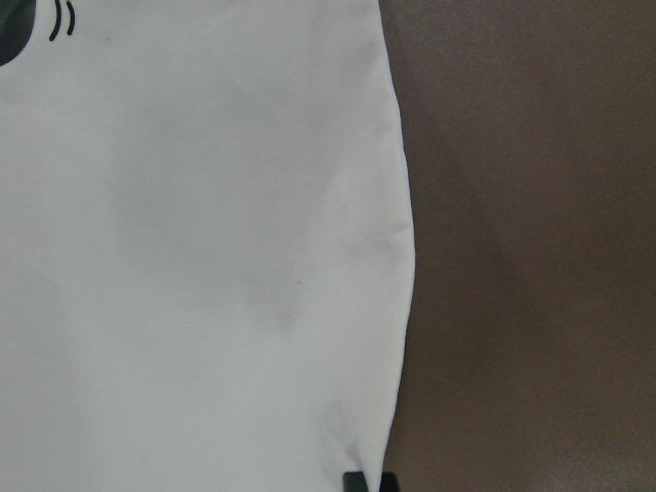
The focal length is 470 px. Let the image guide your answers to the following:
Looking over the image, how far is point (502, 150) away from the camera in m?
0.21

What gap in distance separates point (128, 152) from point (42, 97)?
0.06 meters

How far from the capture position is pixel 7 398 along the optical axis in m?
0.24

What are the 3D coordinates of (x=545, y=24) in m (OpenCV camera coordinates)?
(0.096, -0.097, 0.209)

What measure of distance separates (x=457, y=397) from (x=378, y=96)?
14.0 cm

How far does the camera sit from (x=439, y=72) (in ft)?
0.71

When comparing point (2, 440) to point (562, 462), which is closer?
point (562, 462)

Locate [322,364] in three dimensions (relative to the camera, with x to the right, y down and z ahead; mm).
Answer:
(-3, 55, 216)

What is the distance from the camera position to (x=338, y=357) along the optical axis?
0.21 metres

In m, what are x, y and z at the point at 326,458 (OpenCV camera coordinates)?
(-0.001, 0.096, 0.212)

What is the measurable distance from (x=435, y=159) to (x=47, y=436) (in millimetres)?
233

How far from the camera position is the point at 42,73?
0.24 m

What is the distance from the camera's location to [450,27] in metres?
0.21

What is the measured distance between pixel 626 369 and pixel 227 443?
7.10 inches

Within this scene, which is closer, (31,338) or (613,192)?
(613,192)

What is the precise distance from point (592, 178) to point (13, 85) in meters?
0.29

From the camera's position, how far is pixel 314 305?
0.22m

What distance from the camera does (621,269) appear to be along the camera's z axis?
0.20 metres

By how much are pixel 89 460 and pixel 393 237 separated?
7.25 inches

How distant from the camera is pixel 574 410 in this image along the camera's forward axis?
20.3 centimetres
